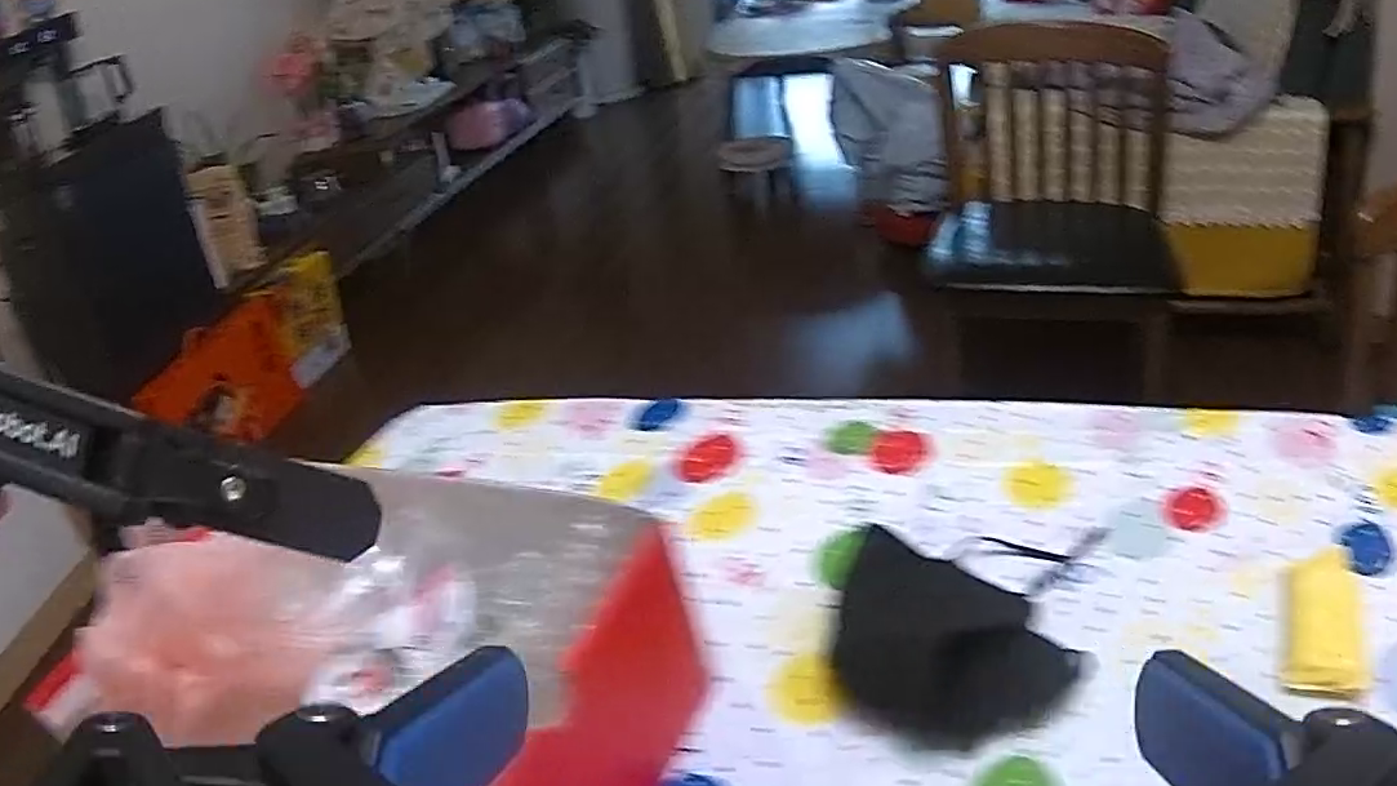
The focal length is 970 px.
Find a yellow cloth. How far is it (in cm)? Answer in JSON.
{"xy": [1325, 600], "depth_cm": 42.7}
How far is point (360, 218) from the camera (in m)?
2.698
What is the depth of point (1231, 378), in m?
1.867
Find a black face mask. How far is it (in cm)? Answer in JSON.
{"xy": [938, 658], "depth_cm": 41.2}
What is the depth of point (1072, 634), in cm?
46.2
